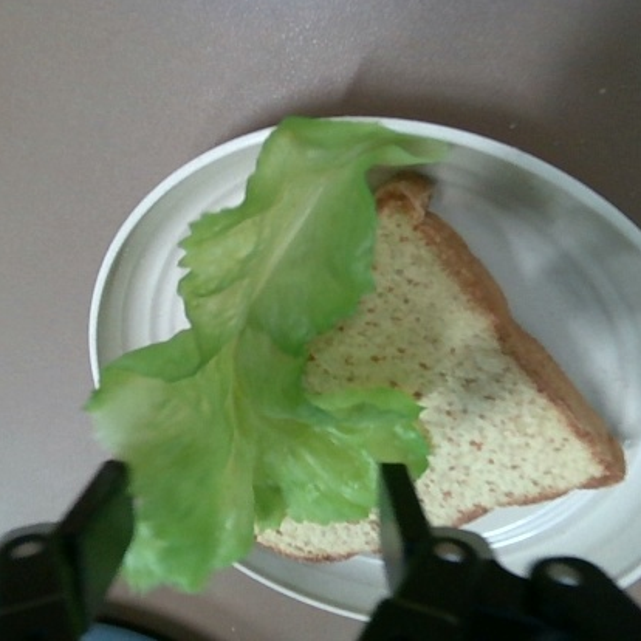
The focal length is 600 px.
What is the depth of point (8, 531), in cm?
34.4
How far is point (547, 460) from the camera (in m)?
0.19
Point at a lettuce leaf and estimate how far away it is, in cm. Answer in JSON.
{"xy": [231, 448], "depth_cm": 15.7}
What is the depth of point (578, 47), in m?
0.15
